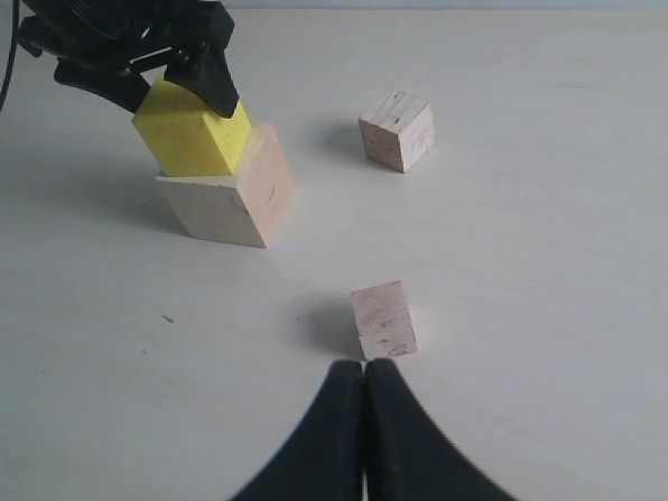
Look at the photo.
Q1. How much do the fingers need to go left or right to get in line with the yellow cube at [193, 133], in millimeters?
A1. Left: 121 mm.

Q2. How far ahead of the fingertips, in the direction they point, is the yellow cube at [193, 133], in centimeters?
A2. About 32.3 cm.

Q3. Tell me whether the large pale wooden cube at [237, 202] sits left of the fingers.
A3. Yep.

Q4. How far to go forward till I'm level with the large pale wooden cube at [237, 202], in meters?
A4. About 0.340 m.

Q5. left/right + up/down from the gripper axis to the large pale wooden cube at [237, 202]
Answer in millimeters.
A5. Left: 96 mm, down: 50 mm.

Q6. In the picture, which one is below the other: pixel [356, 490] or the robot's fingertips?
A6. Pixel [356, 490].

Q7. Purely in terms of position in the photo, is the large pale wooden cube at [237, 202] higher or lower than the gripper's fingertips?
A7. Higher.

